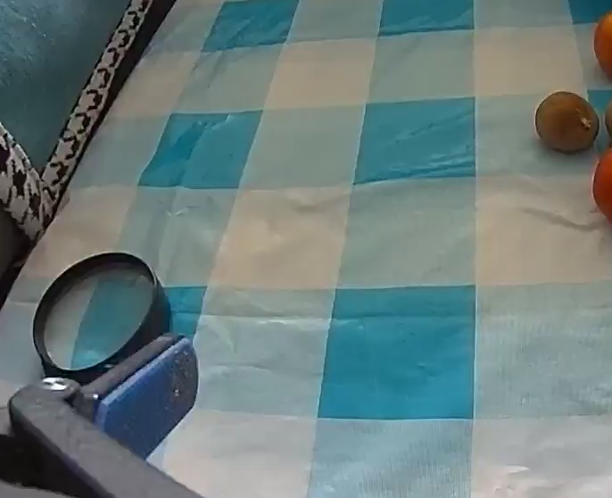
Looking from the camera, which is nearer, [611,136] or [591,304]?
[591,304]

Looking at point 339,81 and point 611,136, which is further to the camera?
point 339,81

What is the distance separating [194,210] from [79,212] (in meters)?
0.065

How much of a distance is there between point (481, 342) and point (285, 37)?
0.763ft

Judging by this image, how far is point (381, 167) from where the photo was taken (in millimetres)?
300

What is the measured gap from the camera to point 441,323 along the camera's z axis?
24.4cm

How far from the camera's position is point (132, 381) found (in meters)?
0.113

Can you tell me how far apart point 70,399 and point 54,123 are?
0.265m

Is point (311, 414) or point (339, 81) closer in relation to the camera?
point (311, 414)

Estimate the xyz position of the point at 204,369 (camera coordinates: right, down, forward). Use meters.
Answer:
(-0.041, 0.047, 0.258)

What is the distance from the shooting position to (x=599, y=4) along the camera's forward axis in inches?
13.09

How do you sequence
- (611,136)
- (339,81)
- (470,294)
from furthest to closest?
1. (339,81)
2. (611,136)
3. (470,294)

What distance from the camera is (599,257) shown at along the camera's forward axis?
241 millimetres

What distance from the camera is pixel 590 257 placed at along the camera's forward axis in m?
0.242

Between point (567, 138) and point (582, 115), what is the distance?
1.2 centimetres

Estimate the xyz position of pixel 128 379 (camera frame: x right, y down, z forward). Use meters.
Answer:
(-0.031, 0.023, 0.112)

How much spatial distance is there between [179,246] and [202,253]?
0.043ft

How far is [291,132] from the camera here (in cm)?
33.1

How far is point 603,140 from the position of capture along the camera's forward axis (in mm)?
274

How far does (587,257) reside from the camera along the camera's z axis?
0.242m

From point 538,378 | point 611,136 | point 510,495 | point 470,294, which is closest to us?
point 510,495

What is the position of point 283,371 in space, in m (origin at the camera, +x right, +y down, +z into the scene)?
(-0.009, 0.046, 0.249)

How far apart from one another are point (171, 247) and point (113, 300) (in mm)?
37
